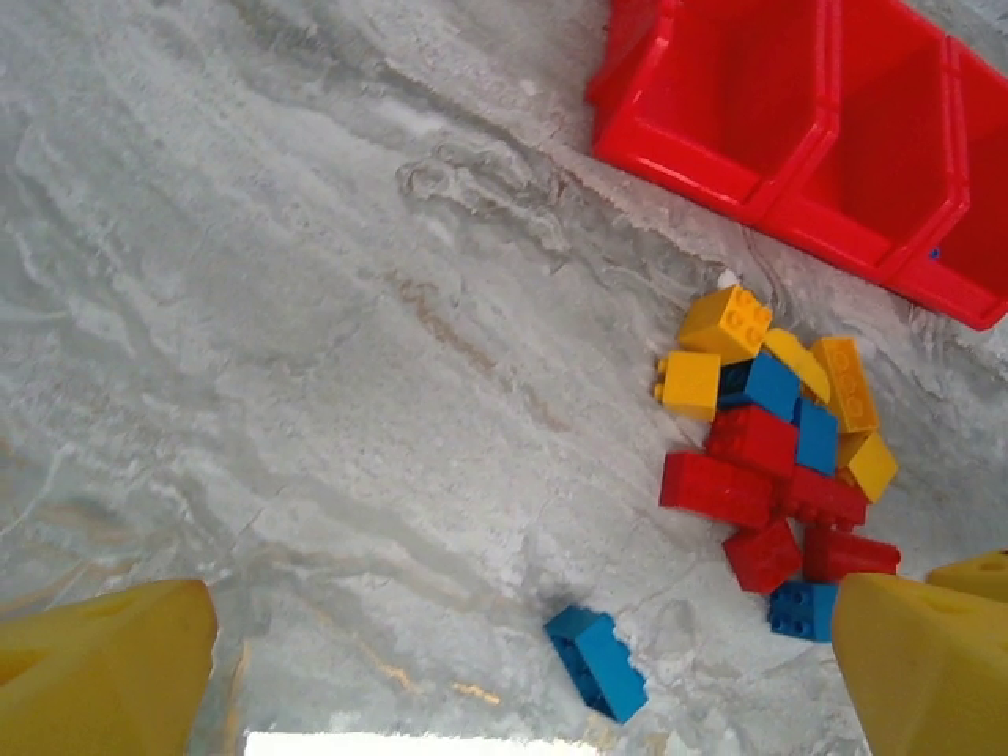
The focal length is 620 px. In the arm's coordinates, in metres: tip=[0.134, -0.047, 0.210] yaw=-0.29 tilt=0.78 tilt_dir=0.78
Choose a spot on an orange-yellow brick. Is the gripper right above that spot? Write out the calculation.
Orange-yellow brick: at (852, 402)
Spot straight below the gripper: (323, 550)
Offset right in the picture ≈ 0.330 m
Offset up in the picture ≈ 0.088 m
Picture right, in the arm's axes = (cos(yaw), sin(yaw)) = (cos(-0.29), sin(-0.29)) = (0.958, -0.286)
Picture up, in the arm's axes = (-sin(yaw), cos(yaw)) = (0.286, 0.958)
Move = offset right * picture right + offset up * picture up = 0.330 * (0.958, -0.286) + 0.088 * (0.286, 0.958) = (0.341, -0.010) m
Target = tip + move = (0.134, -0.047) + (0.341, -0.010) = (0.475, -0.057) m
Length of the move = sqrt(0.341^2 + (-0.010)^2) = 0.341 m
Lined up (within 0.02 m)? 0.341 >= 0.02, so no
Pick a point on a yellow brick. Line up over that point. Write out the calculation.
Yellow brick: at (726, 323)
Spot straight below the gripper: (323, 550)
Offset right in the picture ≈ 0.207 m
Offset up in the picture ≈ 0.120 m
Picture right, in the arm's axes = (cos(yaw), sin(yaw)) = (cos(-0.29), sin(-0.29)) = (0.958, -0.286)
Picture up, in the arm's axes = (-sin(yaw), cos(yaw)) = (0.286, 0.958)
Move = offset right * picture right + offset up * picture up = 0.207 * (0.958, -0.286) + 0.120 * (0.286, 0.958) = (0.233, 0.056) m
Target = tip + move = (0.134, -0.047) + (0.233, 0.056) = (0.367, 0.009) m
Length of the move = sqrt(0.233^2 + 0.056^2) = 0.240 m
Lined up to begin with (within 0.02 m)? 0.240 >= 0.02, so no
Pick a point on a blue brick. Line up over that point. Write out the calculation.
Blue brick: at (596, 660)
Spot straight below the gripper: (323, 550)
Offset right in the picture ≈ 0.121 m
Offset up in the picture ≈ -0.051 m
Picture right, in the arm's axes = (cos(yaw), sin(yaw)) = (cos(-0.29), sin(-0.29)) = (0.958, -0.286)
Picture up, in the arm's axes = (-sin(yaw), cos(yaw)) = (0.286, 0.958)
Move = offset right * picture right + offset up * picture up = 0.121 * (0.958, -0.286) + (-0.051) * (0.286, 0.958) = (0.101, -0.083) m
Target = tip + move = (0.134, -0.047) + (0.101, -0.083) = (0.235, -0.130) m
Length of the move = sqrt(0.101^2 + (-0.083)^2) = 0.131 m
Lined up to begin with (within 0.02 m)? 0.131 >= 0.02, so no
